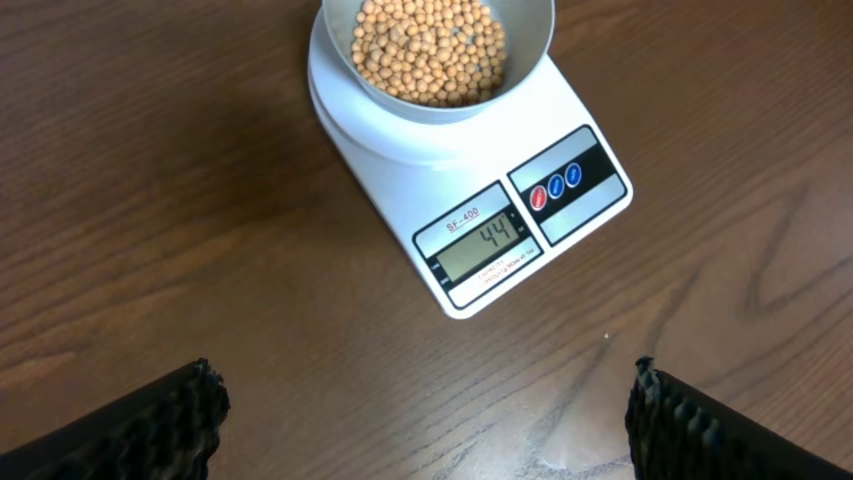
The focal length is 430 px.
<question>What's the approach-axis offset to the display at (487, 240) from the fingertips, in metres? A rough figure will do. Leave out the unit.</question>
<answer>0.17</answer>
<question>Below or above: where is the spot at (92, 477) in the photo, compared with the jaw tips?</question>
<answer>below</answer>
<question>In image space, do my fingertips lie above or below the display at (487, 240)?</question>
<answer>below</answer>
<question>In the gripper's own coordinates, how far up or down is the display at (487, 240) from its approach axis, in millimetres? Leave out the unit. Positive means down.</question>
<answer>47</answer>
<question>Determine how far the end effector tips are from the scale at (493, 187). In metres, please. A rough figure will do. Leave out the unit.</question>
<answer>0.19</answer>
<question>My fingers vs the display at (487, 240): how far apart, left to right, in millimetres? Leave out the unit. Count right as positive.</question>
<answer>36</answer>
